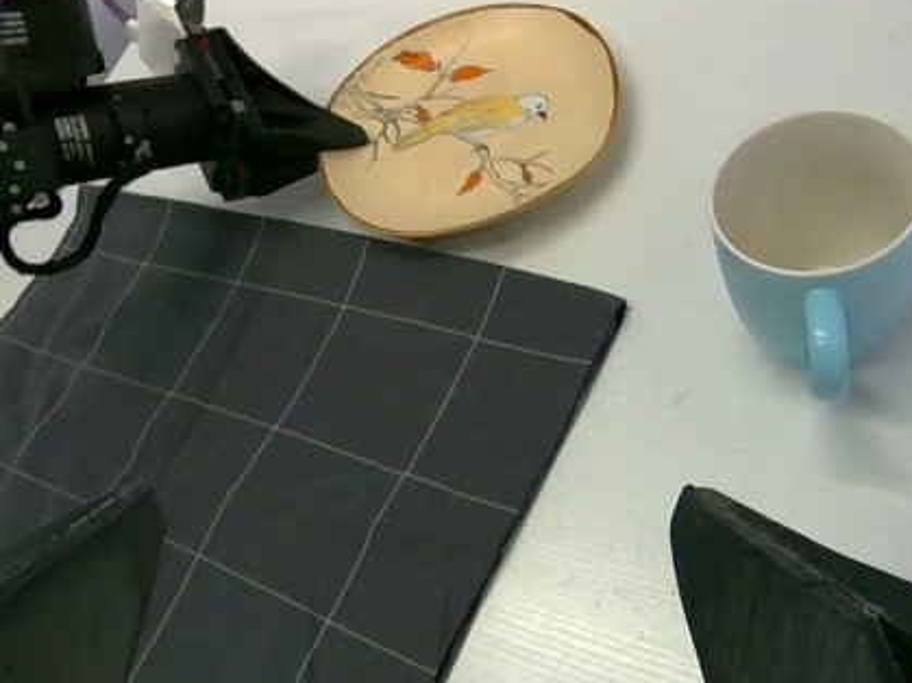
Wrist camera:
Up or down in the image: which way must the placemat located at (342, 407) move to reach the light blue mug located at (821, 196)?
up
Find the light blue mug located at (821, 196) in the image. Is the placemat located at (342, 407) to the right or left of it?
left
